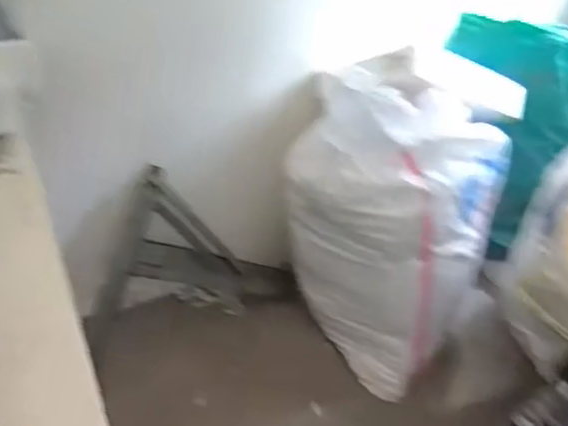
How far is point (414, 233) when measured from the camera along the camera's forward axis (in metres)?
1.34

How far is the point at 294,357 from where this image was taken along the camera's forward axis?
172.4 cm

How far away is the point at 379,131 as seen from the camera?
1.24 meters

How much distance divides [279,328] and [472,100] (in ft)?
2.57

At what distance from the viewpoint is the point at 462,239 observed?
1485mm

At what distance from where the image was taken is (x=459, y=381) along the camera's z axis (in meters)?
1.61

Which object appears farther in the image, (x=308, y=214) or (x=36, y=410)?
(x=308, y=214)

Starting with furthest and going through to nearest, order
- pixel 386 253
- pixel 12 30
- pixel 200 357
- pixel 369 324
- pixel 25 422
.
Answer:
pixel 200 357 > pixel 369 324 > pixel 386 253 > pixel 12 30 > pixel 25 422

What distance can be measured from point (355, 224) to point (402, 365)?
40.6 centimetres

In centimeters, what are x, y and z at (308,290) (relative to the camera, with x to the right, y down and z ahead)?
(6.1, 19.5, 160.7)

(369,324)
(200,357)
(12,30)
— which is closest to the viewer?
(12,30)

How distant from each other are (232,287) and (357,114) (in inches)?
26.26

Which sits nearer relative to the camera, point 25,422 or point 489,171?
point 25,422

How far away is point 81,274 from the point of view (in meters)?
1.57

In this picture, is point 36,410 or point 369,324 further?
point 369,324

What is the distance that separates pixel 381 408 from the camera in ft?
5.26

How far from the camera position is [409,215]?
131.8 centimetres

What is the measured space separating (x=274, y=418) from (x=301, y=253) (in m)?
0.44

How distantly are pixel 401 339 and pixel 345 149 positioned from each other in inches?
19.55

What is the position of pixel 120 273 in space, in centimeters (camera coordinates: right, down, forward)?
(-40.4, 15.0, 155.4)

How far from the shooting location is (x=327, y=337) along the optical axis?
174.2 centimetres

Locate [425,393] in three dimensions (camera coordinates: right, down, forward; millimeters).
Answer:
(351, 449, 1604)

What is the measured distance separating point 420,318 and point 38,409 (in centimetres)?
101.0
